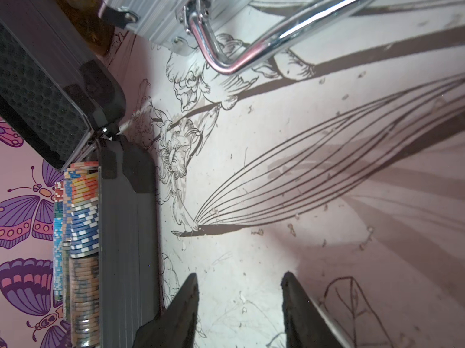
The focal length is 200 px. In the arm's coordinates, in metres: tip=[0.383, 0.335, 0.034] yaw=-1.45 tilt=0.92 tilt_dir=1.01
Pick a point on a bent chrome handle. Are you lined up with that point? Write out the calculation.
Bent chrome handle: at (284, 39)
Where the gripper would land, going straight down: (271, 270)
Error right in the picture ≈ 0.017 m
Error up in the picture ≈ 0.109 m
Picture right, in the arm's axes = (cos(yaw), sin(yaw)) = (cos(-1.45), sin(-1.45)) = (0.121, -0.993)
Picture up, in the arm's axes = (-sin(yaw), cos(yaw)) = (0.993, 0.121)
Move = error right × picture right + error up × picture up = 0.017 × (0.121, -0.993) + 0.109 × (0.993, 0.121) = (0.110, -0.004) m
New position = tip + move = (0.383, 0.335) + (0.110, -0.004) = (0.493, 0.331) m
Distance to move = √(0.110² + (-0.004)²) = 0.110 m
Lined up (within 0.02 m)? 0.110 ≥ 0.02, so no
